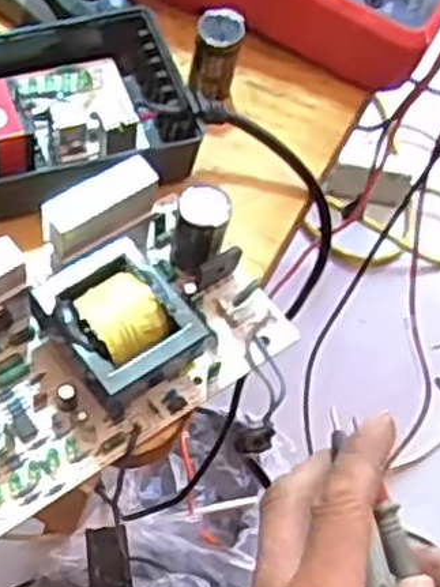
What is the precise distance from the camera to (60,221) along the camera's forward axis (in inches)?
13.04

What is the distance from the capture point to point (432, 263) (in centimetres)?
107.6

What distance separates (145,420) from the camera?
13.46 inches

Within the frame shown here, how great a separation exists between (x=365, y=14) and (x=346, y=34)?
0.040 feet

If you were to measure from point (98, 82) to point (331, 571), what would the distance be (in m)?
0.251

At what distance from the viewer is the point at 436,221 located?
1124 mm

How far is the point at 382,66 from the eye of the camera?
0.441m

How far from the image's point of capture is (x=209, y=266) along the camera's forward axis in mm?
366

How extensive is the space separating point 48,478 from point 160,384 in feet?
0.197

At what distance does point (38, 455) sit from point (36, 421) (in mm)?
15

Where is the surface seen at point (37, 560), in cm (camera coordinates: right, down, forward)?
(-17.7, 26.0, 79.9)

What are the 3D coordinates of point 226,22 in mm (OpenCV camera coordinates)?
(1, -121, 419)

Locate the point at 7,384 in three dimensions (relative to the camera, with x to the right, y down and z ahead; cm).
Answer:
(-8.6, 3.6, 33.9)

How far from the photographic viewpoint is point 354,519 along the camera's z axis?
0.312 metres

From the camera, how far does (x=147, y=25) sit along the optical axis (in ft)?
1.389

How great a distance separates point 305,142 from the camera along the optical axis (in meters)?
0.436
